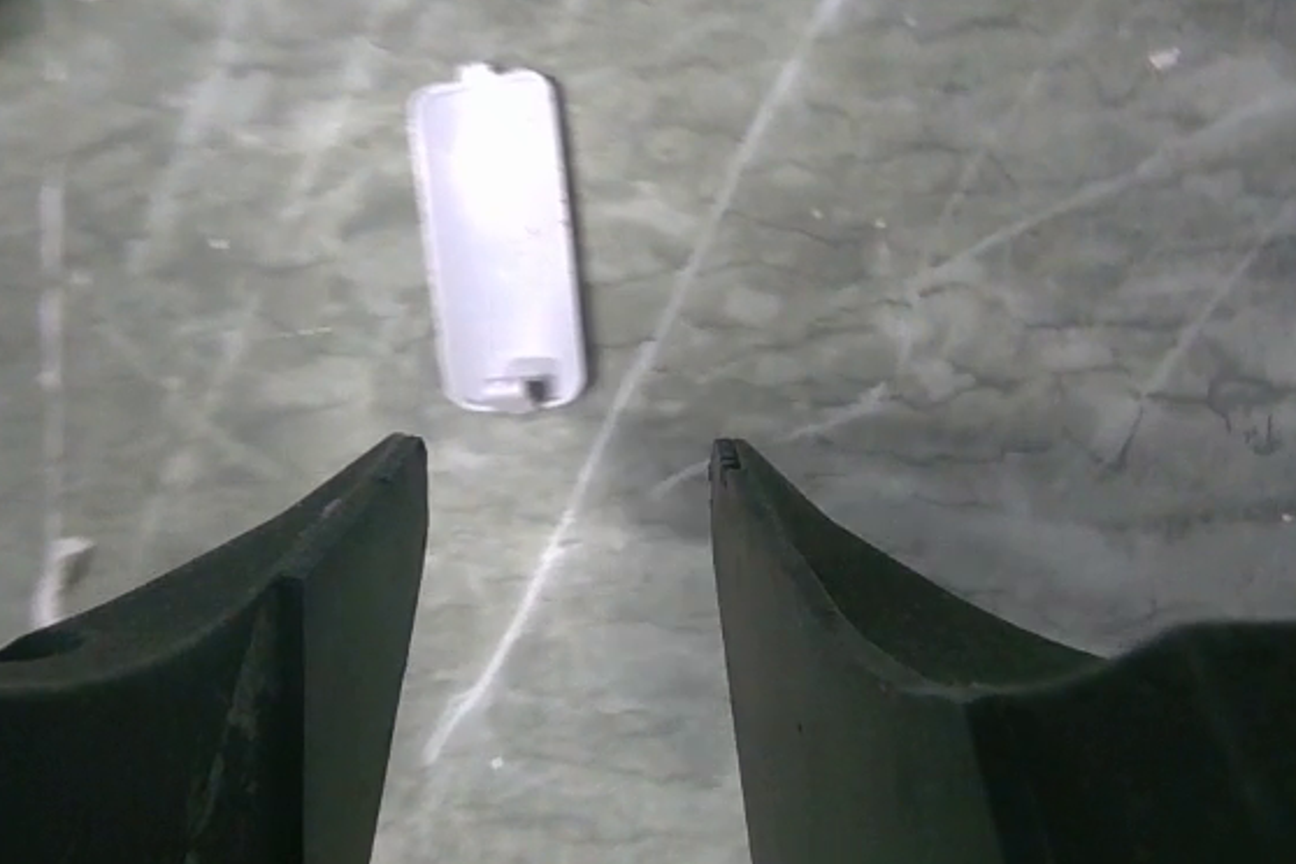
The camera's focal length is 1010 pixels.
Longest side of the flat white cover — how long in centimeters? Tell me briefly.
Approximately 6.5 centimetres.

